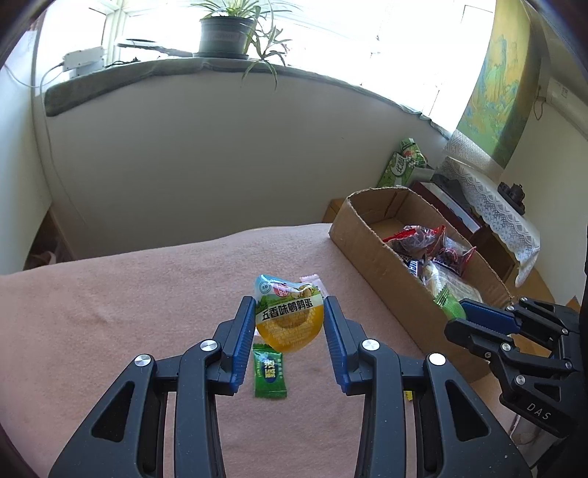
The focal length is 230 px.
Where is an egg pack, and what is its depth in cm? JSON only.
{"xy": [289, 316], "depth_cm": 11.5}
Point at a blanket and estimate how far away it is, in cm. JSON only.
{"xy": [128, 313], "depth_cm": 16.0}
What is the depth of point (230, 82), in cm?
41.6
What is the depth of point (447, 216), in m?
0.68
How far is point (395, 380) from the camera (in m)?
0.06
